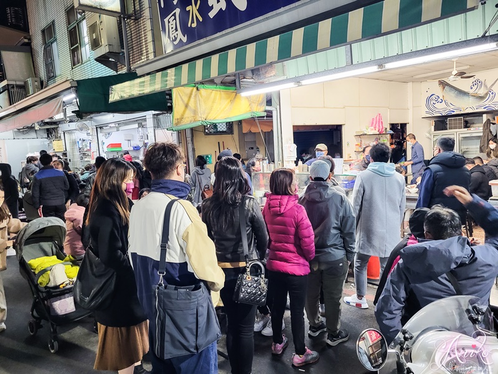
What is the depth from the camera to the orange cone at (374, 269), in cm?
536.3
